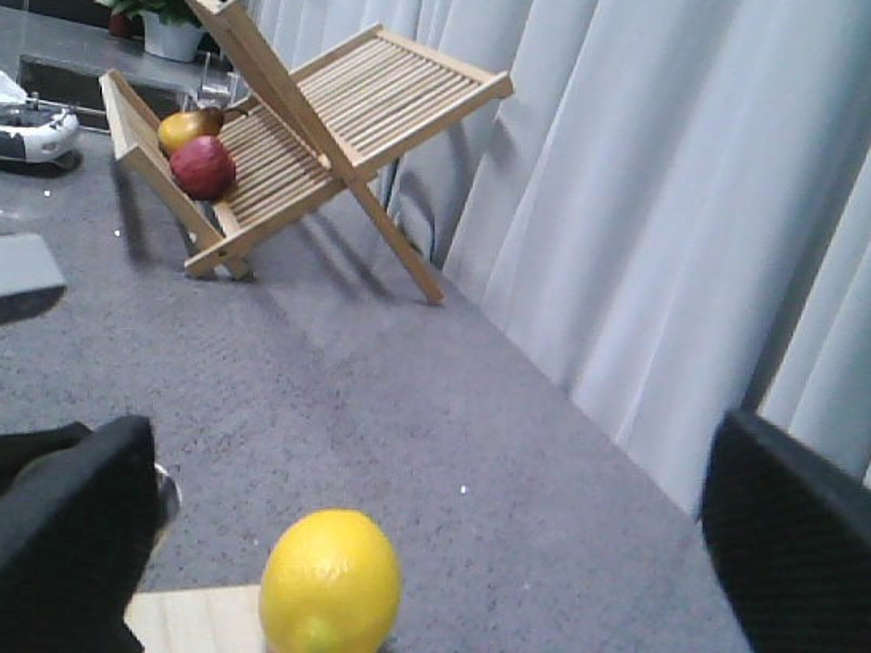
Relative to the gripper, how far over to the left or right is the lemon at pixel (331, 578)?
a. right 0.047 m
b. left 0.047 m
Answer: b.
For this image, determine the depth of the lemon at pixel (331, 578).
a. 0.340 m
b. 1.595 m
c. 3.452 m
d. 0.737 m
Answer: a.
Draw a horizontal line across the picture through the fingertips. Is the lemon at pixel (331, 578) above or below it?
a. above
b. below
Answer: b.
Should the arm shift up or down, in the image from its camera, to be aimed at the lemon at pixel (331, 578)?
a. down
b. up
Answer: a.
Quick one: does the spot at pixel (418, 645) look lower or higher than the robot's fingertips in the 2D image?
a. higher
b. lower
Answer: b.
